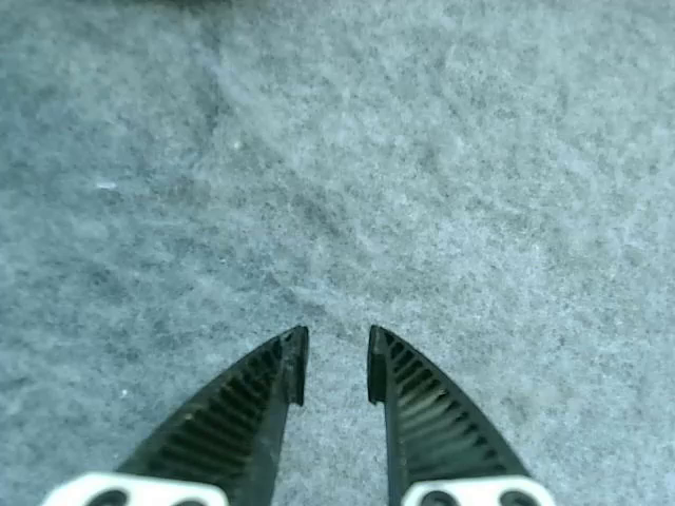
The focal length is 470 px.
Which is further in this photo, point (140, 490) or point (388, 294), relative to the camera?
point (388, 294)

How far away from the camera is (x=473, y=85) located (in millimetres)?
171

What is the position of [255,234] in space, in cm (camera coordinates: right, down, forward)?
(-2.7, -0.6, 13.9)

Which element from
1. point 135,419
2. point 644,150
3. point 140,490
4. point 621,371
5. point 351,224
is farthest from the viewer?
point 644,150

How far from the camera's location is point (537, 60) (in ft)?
0.595

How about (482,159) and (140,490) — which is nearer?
(140,490)

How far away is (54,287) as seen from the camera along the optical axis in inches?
4.85

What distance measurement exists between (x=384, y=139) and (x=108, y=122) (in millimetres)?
82

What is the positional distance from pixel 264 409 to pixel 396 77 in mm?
118

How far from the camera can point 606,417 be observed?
16.4cm

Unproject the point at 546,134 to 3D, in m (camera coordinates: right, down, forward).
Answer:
(0.073, -0.044, 0.177)

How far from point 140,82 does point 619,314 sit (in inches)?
6.96

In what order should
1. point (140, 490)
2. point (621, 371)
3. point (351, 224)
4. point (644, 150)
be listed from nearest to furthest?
1. point (140, 490)
2. point (351, 224)
3. point (621, 371)
4. point (644, 150)

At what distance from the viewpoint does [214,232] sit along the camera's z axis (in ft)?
0.447

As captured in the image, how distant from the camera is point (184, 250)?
0.133 metres

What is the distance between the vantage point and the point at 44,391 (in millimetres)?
119

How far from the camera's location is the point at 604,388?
166 millimetres

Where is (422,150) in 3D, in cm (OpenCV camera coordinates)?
(2.4, -3.5, 16.0)

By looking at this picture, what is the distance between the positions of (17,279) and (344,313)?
0.284 ft

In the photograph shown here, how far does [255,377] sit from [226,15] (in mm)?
111

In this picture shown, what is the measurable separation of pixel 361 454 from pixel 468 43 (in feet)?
0.475

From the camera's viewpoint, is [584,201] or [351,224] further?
[584,201]

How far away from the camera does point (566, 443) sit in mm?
159
